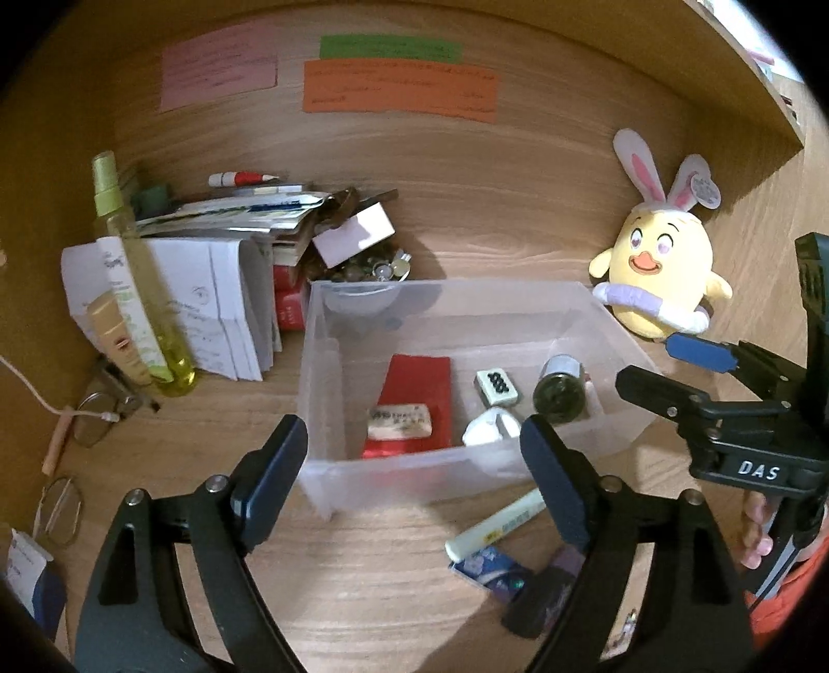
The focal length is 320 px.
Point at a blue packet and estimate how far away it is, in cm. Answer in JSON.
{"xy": [490, 569], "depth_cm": 14.8}
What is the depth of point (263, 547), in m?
0.151
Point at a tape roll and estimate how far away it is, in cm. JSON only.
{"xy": [490, 429], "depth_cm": 19.6}
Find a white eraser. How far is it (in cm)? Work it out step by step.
Pixel: (400, 423)
Edge pixels: (367, 424), (431, 421)
Size in the image = √((431 - 367)² + (424 - 421)²) = 64 px
True size ≈ 4.0 cm
Depth = focal length × true size / size in the image = 320 × 4.0 / 64 = 20.0 cm
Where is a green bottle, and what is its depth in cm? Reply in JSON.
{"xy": [560, 395], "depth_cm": 22.5}
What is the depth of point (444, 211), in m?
0.352
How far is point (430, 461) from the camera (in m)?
0.138
